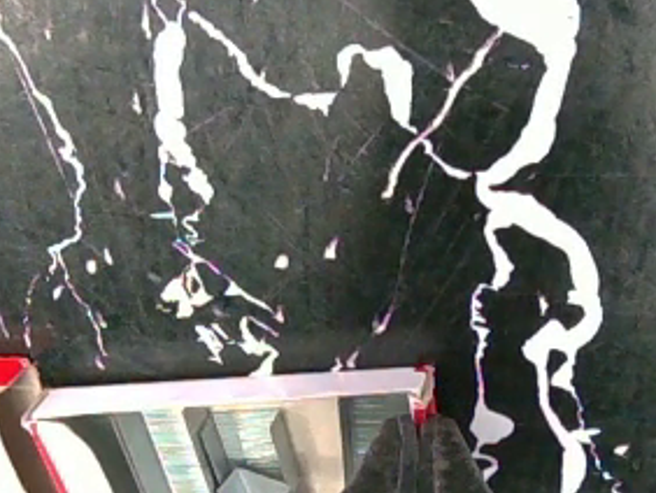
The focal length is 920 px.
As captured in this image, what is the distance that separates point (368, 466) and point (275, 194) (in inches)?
1.69

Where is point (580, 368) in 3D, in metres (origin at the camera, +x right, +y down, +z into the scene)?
(0.039, 0.019, 0.138)

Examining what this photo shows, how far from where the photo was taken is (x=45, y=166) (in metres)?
0.14

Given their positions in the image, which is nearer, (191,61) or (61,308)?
(191,61)

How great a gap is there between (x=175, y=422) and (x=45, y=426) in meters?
0.02

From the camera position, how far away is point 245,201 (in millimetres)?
139

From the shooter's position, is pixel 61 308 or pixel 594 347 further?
pixel 61 308

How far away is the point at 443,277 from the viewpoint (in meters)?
0.14

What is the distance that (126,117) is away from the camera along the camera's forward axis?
0.14m

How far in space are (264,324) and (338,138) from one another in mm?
35

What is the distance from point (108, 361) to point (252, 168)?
0.05m

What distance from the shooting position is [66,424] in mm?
156

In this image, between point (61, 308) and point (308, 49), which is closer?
point (308, 49)

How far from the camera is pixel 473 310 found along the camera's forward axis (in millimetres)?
138

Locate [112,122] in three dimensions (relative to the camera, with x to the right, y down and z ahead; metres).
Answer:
(-0.031, -0.018, 0.139)

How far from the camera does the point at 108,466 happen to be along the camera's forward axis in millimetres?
159

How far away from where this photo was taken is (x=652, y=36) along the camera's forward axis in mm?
114

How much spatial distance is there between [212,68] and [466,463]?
6.5 cm

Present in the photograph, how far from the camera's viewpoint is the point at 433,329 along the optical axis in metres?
0.14

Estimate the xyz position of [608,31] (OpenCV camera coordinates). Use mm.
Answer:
(36, -27, 116)

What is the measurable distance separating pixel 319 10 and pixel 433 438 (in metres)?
0.06
